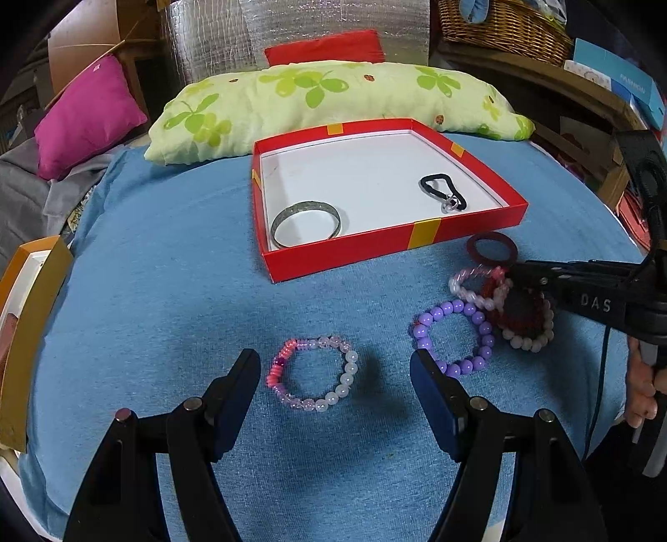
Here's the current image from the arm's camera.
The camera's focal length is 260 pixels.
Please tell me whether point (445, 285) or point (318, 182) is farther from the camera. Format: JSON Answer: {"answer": "point (318, 182)"}
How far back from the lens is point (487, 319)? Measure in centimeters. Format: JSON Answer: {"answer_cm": 15.8}
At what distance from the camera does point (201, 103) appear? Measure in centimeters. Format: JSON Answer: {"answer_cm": 31.6}
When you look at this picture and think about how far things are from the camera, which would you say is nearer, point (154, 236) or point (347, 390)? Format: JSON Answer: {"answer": "point (347, 390)"}
